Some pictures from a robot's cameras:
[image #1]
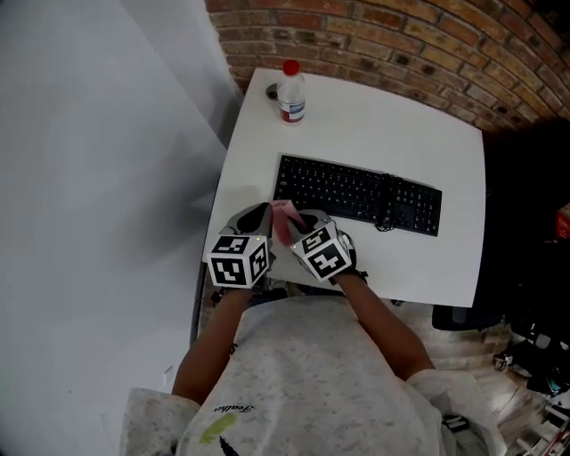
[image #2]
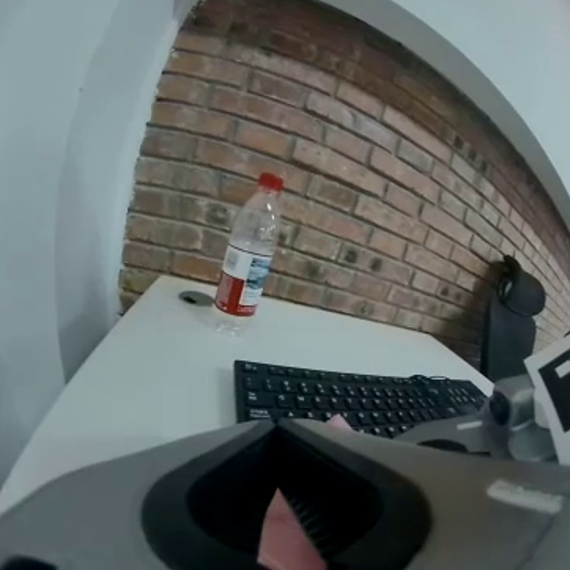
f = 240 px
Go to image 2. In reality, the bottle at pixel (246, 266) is 0.059 m wide.
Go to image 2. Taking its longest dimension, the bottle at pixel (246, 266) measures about 0.196 m.
